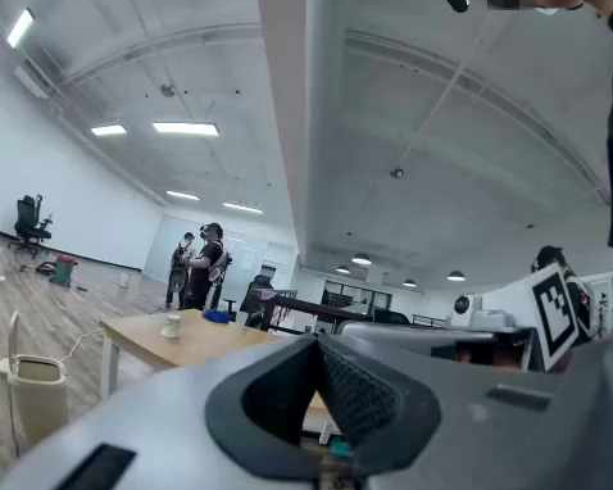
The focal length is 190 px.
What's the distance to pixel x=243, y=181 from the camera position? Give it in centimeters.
approximately 534.1 cm
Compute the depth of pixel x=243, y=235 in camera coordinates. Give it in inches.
approximately 245.2 in
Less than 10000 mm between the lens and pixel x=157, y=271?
yes
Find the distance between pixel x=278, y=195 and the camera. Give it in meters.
approximately 5.720 m
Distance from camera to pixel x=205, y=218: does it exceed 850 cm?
no
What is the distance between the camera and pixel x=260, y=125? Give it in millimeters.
approximately 3155 mm
